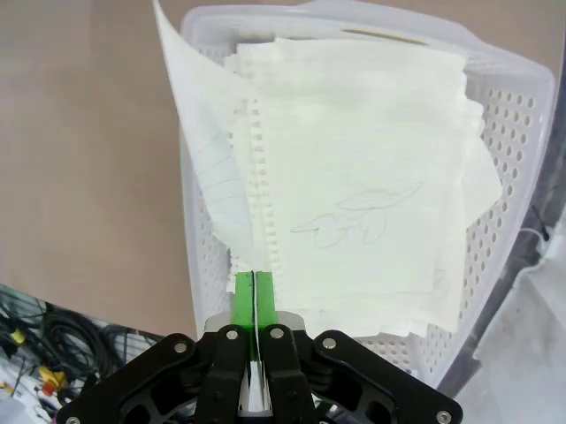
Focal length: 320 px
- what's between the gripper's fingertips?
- looks like something thin and white
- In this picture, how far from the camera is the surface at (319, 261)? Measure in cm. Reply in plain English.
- Estimated at 26.1cm.
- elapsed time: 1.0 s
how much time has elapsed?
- 1.0 s has elapsed.
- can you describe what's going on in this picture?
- a white plastic basket with small holes in its sides holds a stack of white paper sheets, the top one with a faint drawing on it. a black gripper with green fingertips reaches in from the bottom edge. the basket is on a brownish surface, with a tangle of dark cables in the lower left corner.
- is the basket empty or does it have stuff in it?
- it has stuff in it
